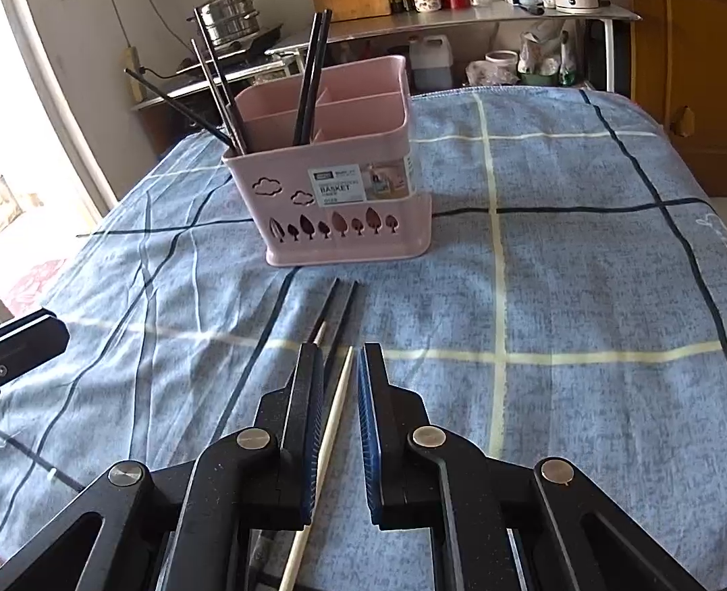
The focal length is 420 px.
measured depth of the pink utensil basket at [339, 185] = 29.9 cm.
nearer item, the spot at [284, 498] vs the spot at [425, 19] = The spot at [284, 498].
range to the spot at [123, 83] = 127.9 cm.
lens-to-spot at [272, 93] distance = 33.9 cm.
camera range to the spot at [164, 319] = 34.0 cm.
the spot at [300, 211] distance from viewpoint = 32.4 cm.
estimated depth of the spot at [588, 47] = 118.0 cm.
